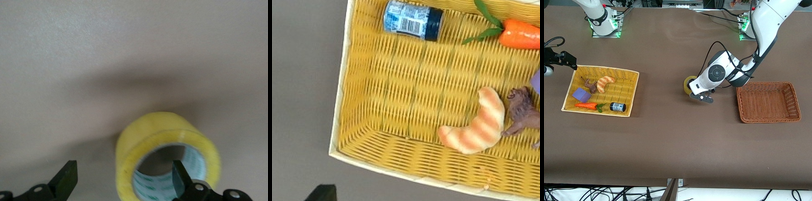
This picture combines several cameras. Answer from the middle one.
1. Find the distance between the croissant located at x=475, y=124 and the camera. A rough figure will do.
46 centimeters
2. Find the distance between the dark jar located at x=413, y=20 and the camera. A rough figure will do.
42 centimeters
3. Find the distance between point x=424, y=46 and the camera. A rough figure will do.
49 centimeters
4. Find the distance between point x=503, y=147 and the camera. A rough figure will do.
49 centimeters
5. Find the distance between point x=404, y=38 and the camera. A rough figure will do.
49 centimeters
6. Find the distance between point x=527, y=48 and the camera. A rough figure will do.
44 centimeters
